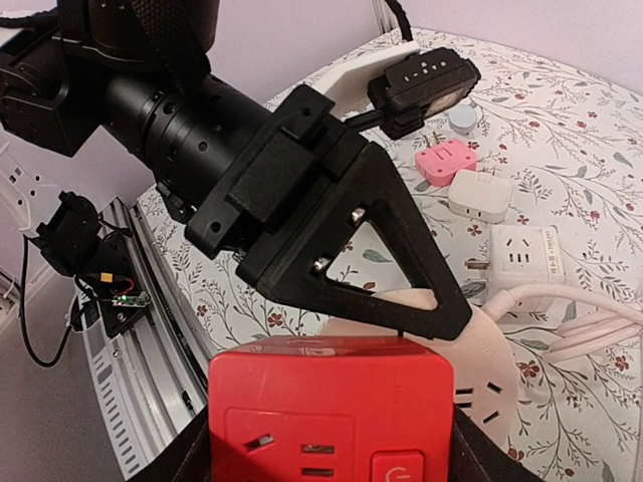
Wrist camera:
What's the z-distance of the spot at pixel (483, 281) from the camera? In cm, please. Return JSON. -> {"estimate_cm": 28.5}
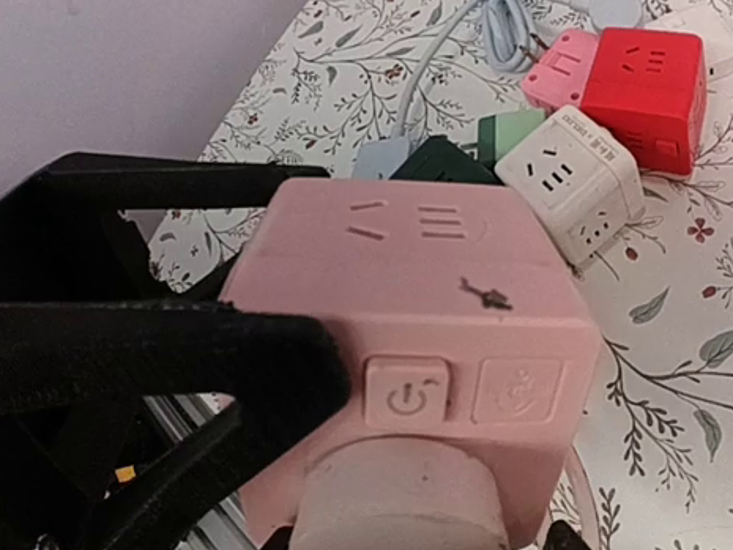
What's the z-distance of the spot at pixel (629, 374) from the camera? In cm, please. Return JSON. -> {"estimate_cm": 25.2}
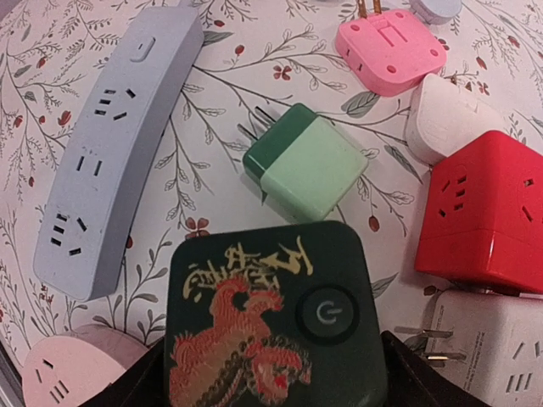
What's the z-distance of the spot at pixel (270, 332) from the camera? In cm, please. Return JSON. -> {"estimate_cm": 6.6}
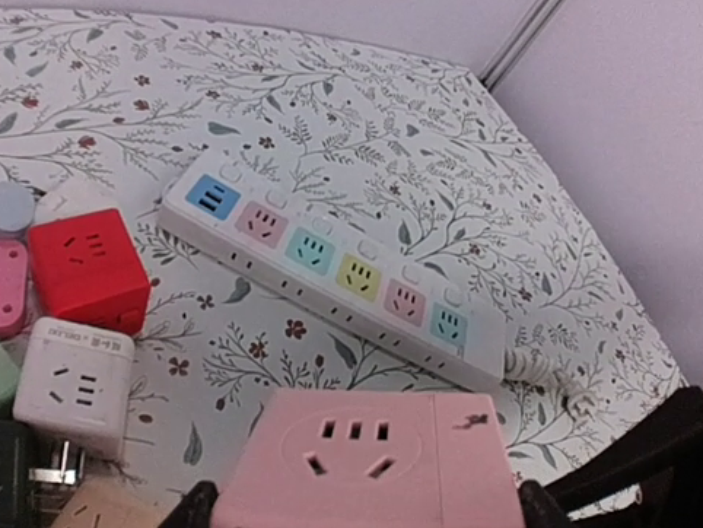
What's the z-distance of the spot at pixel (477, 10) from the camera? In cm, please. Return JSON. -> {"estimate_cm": 73.7}
